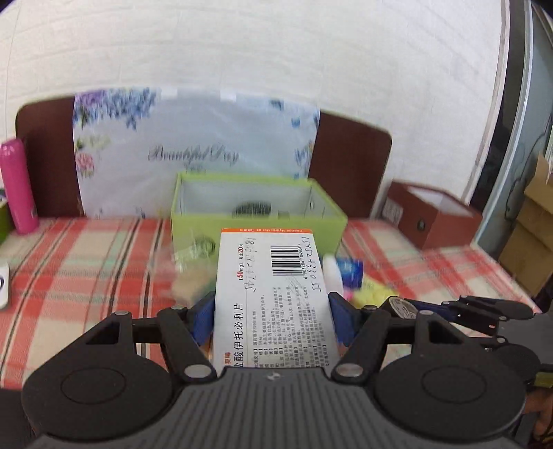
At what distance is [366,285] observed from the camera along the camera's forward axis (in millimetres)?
395

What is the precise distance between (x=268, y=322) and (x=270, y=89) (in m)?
0.46

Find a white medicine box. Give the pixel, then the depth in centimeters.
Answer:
[273, 294], 13.0 centimeters

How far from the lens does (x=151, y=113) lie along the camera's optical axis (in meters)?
0.38

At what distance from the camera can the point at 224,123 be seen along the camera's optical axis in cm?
43.6

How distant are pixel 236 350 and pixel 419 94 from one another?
0.71m

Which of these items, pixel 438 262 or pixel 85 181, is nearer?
pixel 85 181

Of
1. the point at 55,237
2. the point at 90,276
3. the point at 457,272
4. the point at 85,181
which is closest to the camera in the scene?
the point at 90,276

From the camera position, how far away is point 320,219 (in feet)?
1.31

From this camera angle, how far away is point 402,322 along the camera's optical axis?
8.5cm

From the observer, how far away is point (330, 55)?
16.88 inches

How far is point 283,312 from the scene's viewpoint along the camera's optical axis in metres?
0.12

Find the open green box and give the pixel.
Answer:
[259,216]

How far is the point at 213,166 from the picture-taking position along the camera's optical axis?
47.4 centimetres

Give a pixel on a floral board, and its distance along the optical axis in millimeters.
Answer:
(194,155), 451 millimeters

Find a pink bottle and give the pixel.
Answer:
[17, 187]

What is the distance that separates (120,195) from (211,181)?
0.19 metres

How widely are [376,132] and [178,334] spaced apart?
596 millimetres

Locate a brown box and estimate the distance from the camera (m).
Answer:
[432, 218], 0.508 m

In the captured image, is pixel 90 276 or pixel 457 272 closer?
pixel 90 276

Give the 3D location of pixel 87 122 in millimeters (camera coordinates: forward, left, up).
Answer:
(345, 339, 204)

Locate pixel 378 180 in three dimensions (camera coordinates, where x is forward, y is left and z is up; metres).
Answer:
(0.604, -0.267, 0.134)
